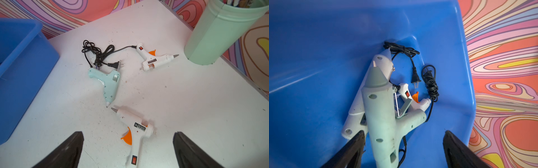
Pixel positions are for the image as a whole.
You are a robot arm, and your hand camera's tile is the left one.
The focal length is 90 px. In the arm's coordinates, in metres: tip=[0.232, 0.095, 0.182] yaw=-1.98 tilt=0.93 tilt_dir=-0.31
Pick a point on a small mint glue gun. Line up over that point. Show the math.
Small mint glue gun: pixel (110, 84)
Going straight down, the gripper lands at: (138, 135)
Gap right in the image ≈ -0.083 m
Gap up in the image ≈ 0.134 m
Image right, in the arm's axes = (cos(yaw), sin(yaw)) = (cos(-1.98), sin(-1.98)) = (-0.398, -0.917)
Image up, in the arm's axes = (-sin(yaw), cos(yaw)) = (0.917, -0.398)
Move = gap right * image right + gap up * image up = -0.083 * (-0.398, -0.917) + 0.134 * (0.917, -0.398) = (0.156, 0.023) m
Target = tip + move = (0.232, 0.095) + (0.156, 0.023) = (0.388, 0.118) m
Length of the move = sqrt(0.156^2 + 0.023^2) = 0.158 m
Lined up to begin with (within 0.02 m)? 0.158 >= 0.02, so no
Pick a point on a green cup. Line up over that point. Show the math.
Green cup: pixel (215, 38)
Going straight down, the gripper lands at: (138, 135)
Gap right in the image ≈ 0.196 m
Gap up in the image ≈ 0.198 m
Image right, in the arm's axes = (cos(yaw), sin(yaw)) = (cos(-1.98), sin(-1.98)) = (-0.398, -0.917)
Image up, in the arm's axes = (-sin(yaw), cos(yaw)) = (0.917, -0.398)
Move = gap right * image right + gap up * image up = 0.196 * (-0.398, -0.917) + 0.198 * (0.917, -0.398) = (0.104, -0.259) m
Target = tip + move = (0.232, 0.095) + (0.104, -0.259) = (0.336, -0.164) m
Length of the move = sqrt(0.104^2 + (-0.259)^2) = 0.279 m
Lined up to begin with (within 0.02 m)? 0.279 >= 0.02, so no
